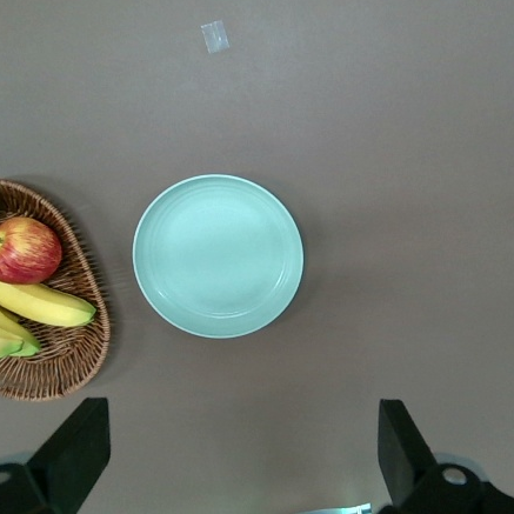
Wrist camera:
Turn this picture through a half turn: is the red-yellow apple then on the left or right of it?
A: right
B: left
A: right
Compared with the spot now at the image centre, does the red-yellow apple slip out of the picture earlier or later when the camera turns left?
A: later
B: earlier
A: later
